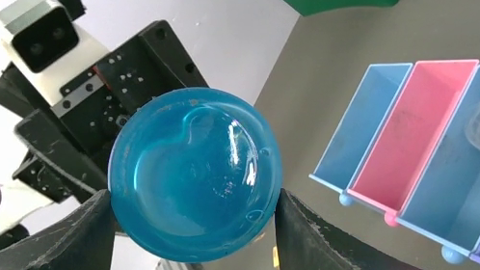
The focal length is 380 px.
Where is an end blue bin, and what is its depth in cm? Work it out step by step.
Location: (360, 125)
Endpoints: (327, 185), (393, 63)
Span in pixels = sqrt((393 - 327)^2 + (185 - 63)^2) = 139 px
Actual span ≈ 17.0 cm
Distance = focal length * actual span / span in pixels = 380 * 17.0 / 139 = 46.5 cm
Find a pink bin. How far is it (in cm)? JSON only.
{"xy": [422, 111], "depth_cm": 43.1}
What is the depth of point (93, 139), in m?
0.280
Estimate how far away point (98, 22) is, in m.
0.830
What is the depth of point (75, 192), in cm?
26.7
